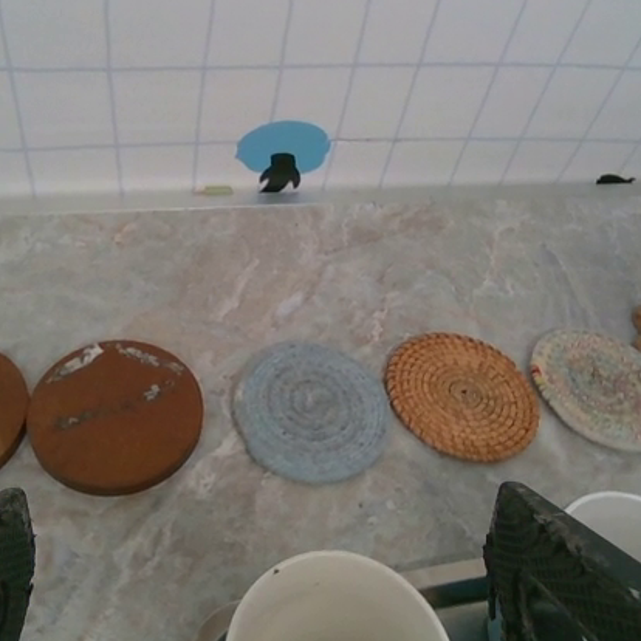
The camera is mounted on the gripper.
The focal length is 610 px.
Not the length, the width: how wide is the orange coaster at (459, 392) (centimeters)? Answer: 10.8 cm
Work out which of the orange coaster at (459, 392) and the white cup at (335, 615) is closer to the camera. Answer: the white cup
